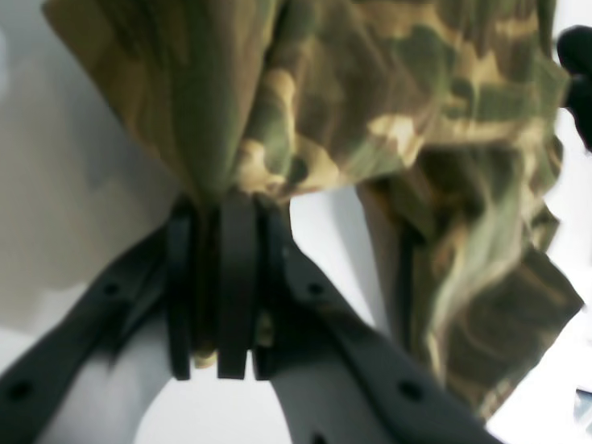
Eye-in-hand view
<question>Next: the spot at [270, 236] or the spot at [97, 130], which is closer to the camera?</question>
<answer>The spot at [270, 236].</answer>
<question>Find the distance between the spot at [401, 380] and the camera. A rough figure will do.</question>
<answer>7 cm.</answer>
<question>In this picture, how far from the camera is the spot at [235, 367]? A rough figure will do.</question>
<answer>10 cm.</answer>
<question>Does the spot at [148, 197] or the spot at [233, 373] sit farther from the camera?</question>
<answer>The spot at [148, 197].</answer>
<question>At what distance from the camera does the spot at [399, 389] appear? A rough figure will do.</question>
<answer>7 cm.</answer>
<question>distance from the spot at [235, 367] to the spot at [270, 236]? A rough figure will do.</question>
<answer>3 cm.</answer>
